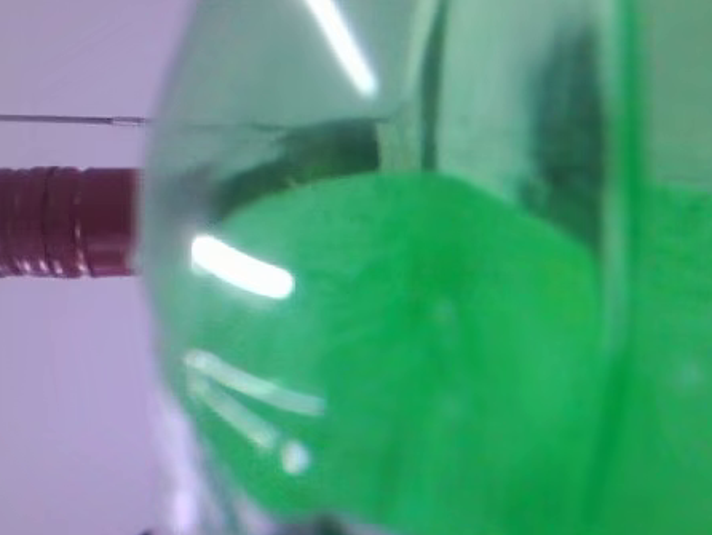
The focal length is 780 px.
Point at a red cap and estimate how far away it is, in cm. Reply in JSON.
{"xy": [51, 222], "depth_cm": 20.2}
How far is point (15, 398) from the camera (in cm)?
44.0
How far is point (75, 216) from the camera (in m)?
0.20
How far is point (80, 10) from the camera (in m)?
0.39
